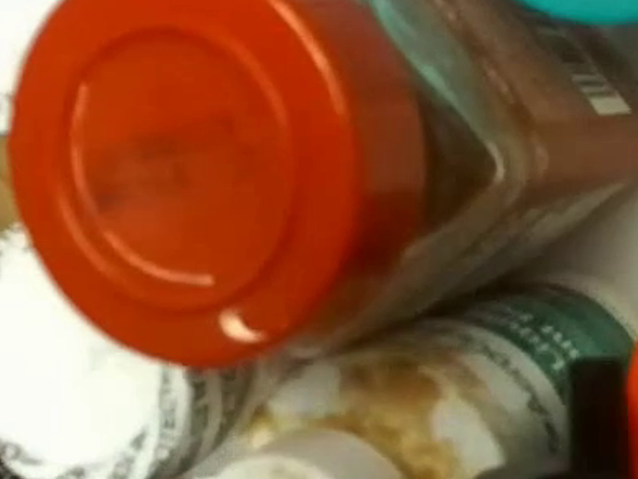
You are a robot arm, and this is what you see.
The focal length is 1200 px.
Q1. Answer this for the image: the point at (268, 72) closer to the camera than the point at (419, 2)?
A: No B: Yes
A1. B

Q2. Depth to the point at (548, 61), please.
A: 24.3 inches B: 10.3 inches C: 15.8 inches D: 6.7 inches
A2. D

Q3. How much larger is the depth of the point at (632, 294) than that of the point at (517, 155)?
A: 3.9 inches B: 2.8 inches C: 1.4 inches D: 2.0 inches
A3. B

